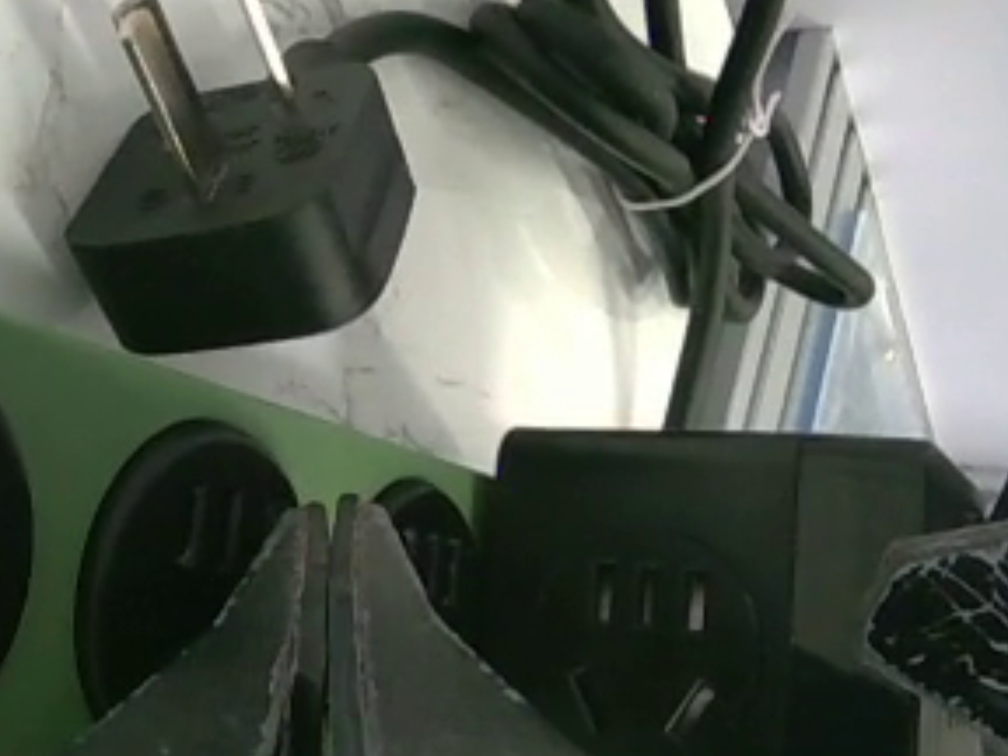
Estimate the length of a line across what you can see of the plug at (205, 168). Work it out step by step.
Actual size: about 3.7 cm
Opposite edges: (100, 179), (399, 148)
Size in the image = sqrt((399 - 100)^2 + (179 - 148)^2) = 301 px
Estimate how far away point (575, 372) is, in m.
0.30
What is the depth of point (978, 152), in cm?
49.1
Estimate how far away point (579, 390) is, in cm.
29.9
